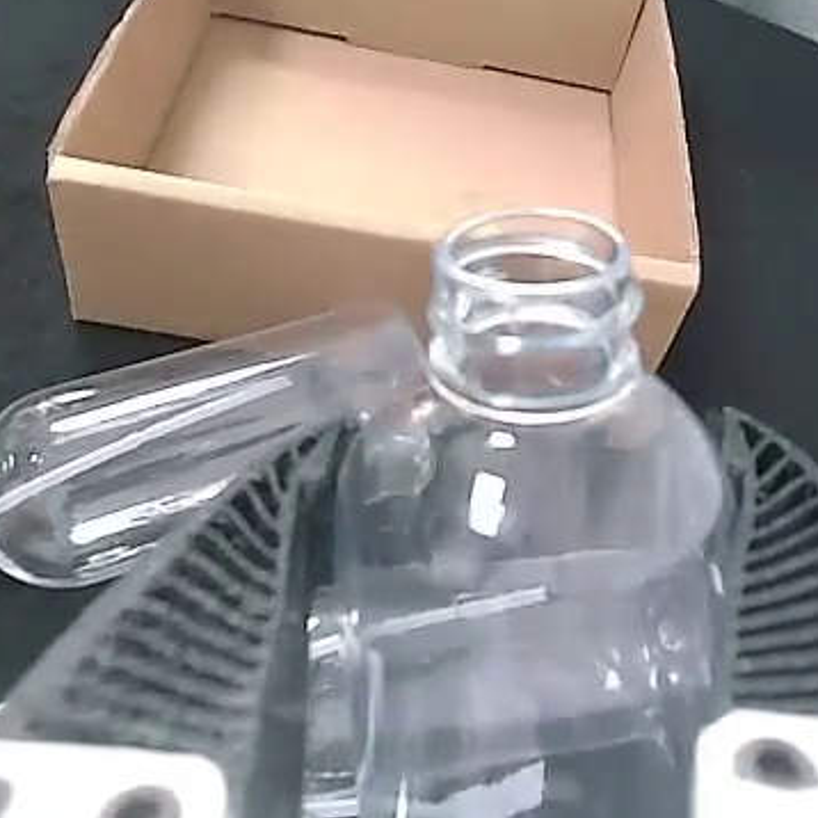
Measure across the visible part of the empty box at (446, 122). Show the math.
Actual size ≈ 15.6 cm
Edge pixels: (74, 99), (683, 137)
Size in pixels = √((683 − 74)² + (137 − 99)²) = 610 px
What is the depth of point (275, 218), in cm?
23.5
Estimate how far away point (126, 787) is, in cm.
7.4
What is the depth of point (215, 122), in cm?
32.0
